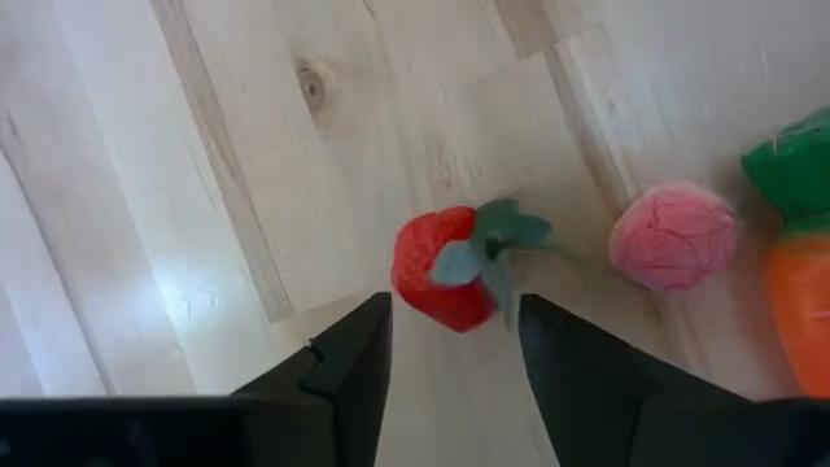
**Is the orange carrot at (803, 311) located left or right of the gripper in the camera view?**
Right.

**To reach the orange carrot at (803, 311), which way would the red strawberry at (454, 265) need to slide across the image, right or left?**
Right.

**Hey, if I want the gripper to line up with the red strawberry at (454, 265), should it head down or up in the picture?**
Up.

